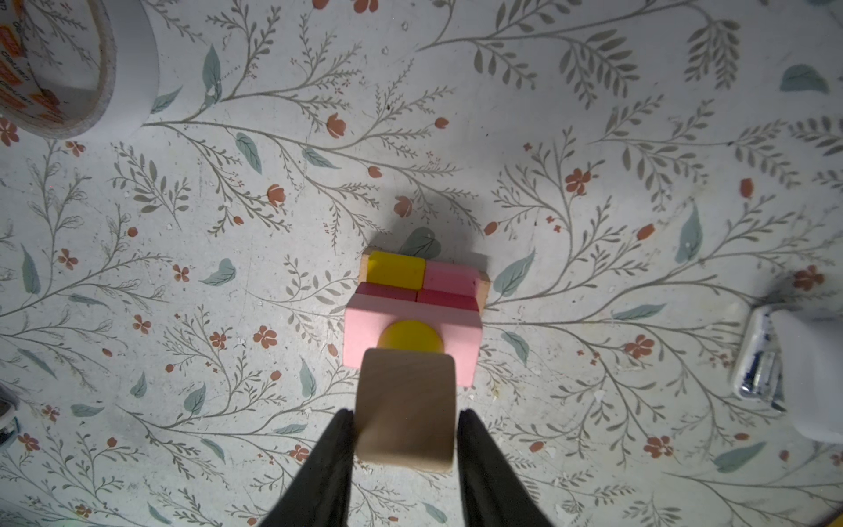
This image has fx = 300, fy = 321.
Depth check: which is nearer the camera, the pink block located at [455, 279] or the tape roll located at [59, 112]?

It looks like the pink block is nearer.

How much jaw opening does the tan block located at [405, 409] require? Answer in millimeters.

30 millimeters or so.

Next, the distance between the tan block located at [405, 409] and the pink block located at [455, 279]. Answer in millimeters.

Close to 77 millimeters.

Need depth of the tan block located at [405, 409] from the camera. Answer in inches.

Its depth is about 3.4 inches.

